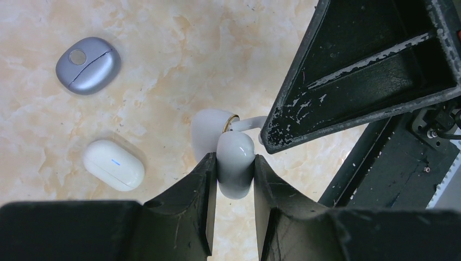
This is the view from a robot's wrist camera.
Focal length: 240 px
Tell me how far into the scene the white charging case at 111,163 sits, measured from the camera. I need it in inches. 9.7 in
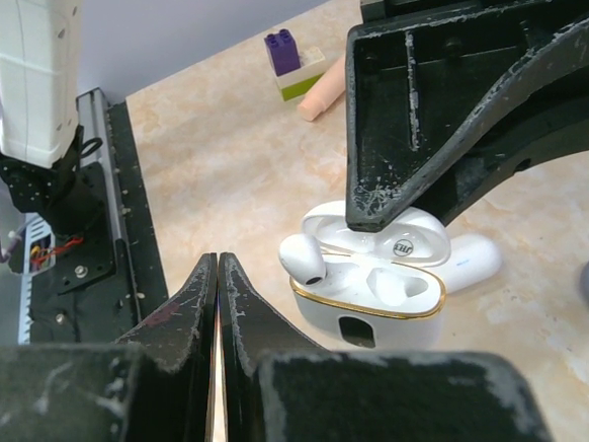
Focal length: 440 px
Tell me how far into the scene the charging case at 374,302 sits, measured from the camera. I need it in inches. 5.7 in
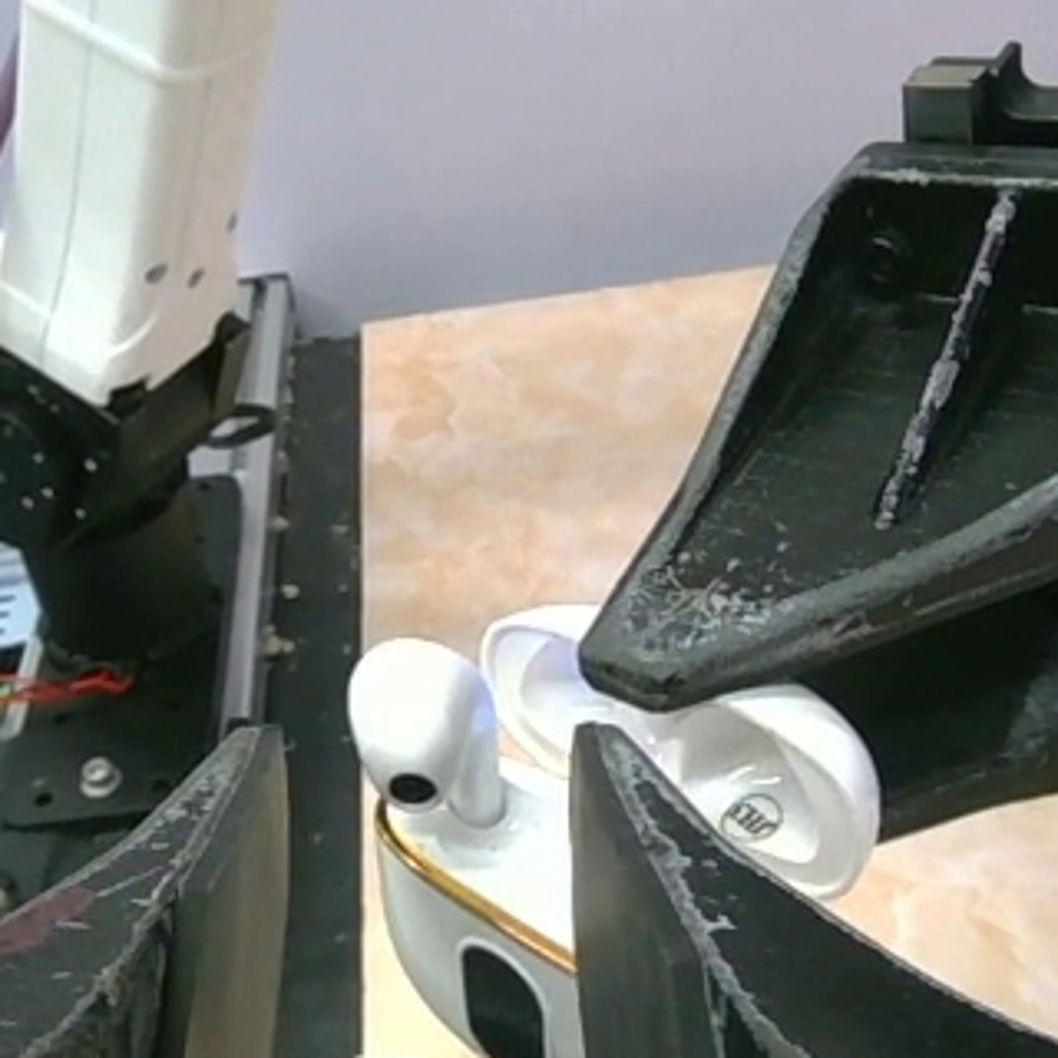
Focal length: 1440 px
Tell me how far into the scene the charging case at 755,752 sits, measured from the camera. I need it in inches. 5.9 in
